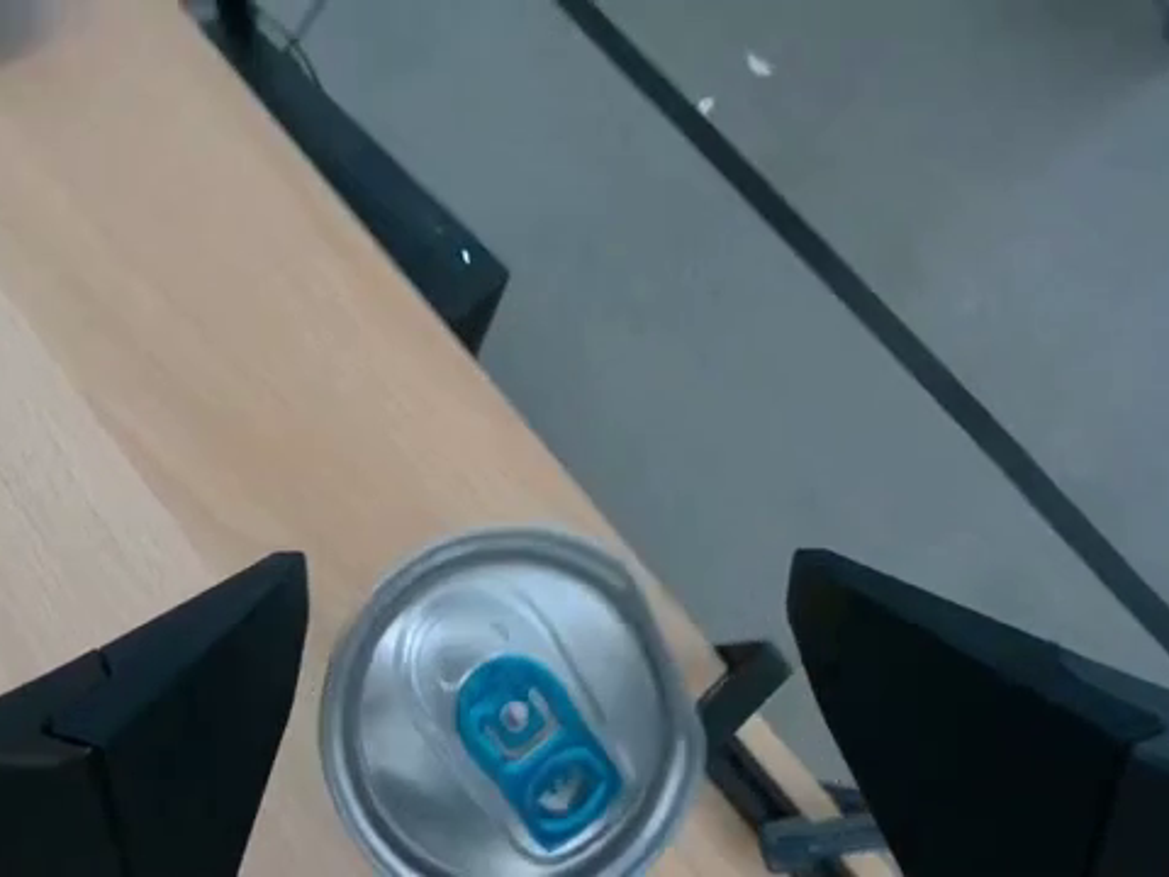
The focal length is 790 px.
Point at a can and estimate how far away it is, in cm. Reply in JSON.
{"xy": [515, 741], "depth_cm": 10.9}
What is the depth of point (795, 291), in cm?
148.0
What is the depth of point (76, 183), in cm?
26.7
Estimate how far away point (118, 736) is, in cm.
6.2
